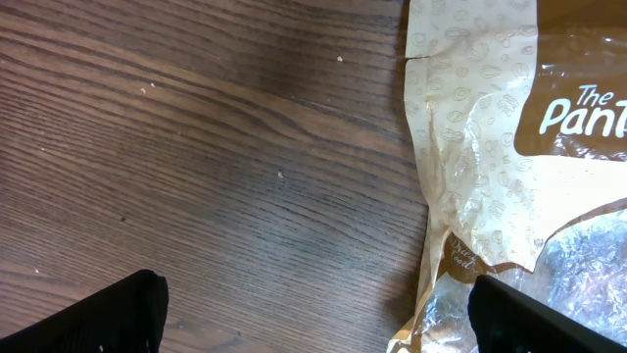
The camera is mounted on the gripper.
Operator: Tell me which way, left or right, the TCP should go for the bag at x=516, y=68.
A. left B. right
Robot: B
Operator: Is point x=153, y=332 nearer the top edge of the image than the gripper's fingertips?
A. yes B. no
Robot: B
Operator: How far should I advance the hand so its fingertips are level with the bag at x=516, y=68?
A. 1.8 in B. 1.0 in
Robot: A
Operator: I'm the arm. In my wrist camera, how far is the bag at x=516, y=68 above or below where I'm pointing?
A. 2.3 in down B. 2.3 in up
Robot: B
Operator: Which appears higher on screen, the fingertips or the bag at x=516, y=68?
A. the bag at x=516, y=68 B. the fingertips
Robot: A
